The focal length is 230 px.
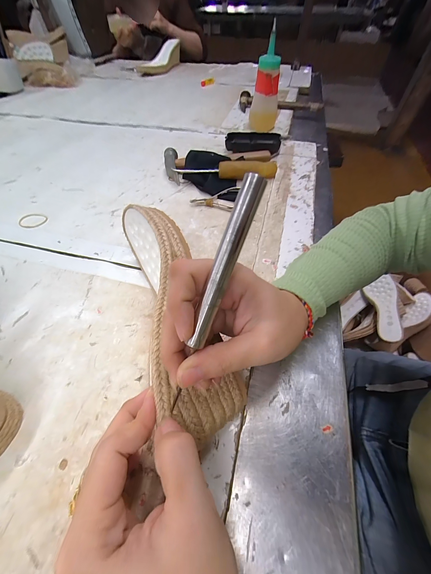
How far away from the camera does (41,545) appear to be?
0.150 m

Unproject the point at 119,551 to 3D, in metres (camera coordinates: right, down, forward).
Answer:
(-0.042, 0.114, 0.100)

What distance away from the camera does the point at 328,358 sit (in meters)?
0.241

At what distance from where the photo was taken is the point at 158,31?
98.5 centimetres

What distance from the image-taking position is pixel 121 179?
0.428 metres

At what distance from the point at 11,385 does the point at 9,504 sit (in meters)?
0.089

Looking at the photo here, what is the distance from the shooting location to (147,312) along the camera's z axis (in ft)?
0.845

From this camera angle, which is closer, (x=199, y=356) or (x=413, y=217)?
(x=199, y=356)

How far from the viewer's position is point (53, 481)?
0.557 ft

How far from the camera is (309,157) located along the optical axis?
474mm

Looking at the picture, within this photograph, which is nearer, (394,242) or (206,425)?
(206,425)

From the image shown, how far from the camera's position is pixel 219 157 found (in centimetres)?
44.0

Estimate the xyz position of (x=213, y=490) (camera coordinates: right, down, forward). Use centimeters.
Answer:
(-0.1, 14.5, 16.6)

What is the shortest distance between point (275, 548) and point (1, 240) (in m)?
0.467

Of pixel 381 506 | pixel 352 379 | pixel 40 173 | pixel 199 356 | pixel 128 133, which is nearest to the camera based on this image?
pixel 199 356

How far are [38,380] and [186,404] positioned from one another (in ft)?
0.513

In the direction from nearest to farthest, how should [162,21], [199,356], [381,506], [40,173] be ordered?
1. [199,356]
2. [381,506]
3. [40,173]
4. [162,21]

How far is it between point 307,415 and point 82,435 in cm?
19.1

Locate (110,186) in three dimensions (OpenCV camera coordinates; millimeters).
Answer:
(-191, -182, 422)

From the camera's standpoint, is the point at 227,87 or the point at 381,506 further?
the point at 227,87

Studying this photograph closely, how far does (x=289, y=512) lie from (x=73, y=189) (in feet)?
1.698

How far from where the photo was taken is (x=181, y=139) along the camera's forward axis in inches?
21.31

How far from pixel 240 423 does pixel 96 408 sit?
0.405ft
